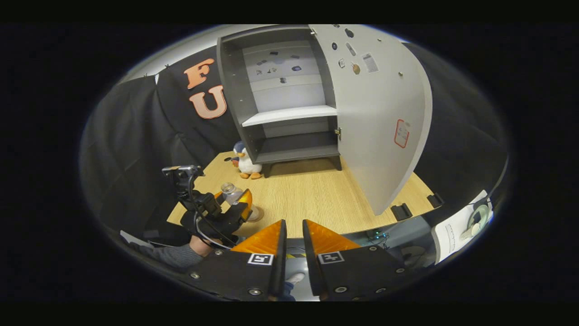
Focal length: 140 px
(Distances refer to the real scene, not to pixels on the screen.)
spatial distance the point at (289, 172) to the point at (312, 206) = 252 millimeters
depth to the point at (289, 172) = 699 millimeters
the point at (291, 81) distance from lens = 621 millimeters
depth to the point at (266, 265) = 61 millimeters
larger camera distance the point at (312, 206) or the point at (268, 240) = The point at (312, 206)
